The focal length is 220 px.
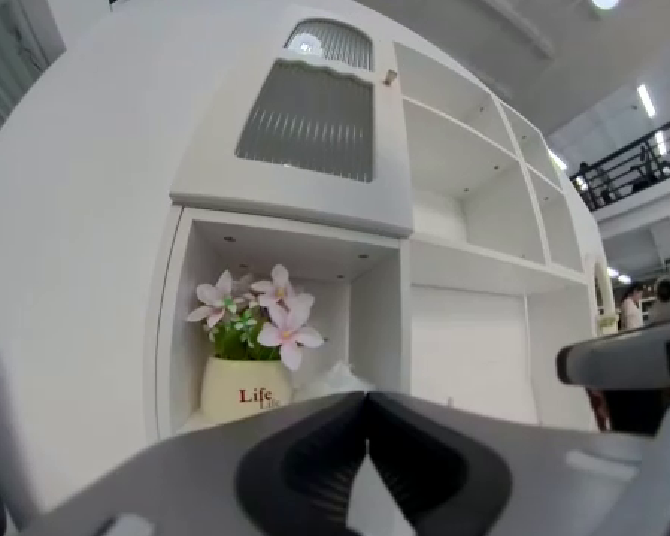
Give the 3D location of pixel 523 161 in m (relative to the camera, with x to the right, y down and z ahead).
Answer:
(0.520, -0.310, 0.479)

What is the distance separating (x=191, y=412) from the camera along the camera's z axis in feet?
0.73

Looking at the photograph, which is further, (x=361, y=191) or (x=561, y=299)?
(x=561, y=299)

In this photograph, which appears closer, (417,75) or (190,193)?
(190,193)

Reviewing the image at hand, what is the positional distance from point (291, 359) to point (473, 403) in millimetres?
608

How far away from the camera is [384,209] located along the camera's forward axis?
0.919 ft

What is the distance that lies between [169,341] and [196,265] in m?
0.10

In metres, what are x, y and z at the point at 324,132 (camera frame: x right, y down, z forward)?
(-0.018, -0.193, 0.296)

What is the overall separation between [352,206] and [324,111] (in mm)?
174

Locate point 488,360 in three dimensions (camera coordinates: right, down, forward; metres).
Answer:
(0.466, 0.282, 0.560)

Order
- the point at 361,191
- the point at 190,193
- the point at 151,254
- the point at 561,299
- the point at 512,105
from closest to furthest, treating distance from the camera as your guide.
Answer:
1. the point at 190,193
2. the point at 361,191
3. the point at 151,254
4. the point at 561,299
5. the point at 512,105

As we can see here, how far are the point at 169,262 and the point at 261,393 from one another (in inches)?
7.29

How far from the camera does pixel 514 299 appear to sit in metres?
0.65

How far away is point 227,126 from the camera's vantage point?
0.26 meters

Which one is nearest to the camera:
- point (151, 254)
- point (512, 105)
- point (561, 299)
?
point (151, 254)

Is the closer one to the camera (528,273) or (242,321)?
(242,321)

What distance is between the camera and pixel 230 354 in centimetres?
26.5

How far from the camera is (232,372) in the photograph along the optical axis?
0.24m

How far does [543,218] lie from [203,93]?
46.88 inches

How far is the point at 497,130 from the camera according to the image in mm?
545

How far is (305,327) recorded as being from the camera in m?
0.25

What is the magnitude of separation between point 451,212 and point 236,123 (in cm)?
64.7

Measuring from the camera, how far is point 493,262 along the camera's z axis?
0.36m
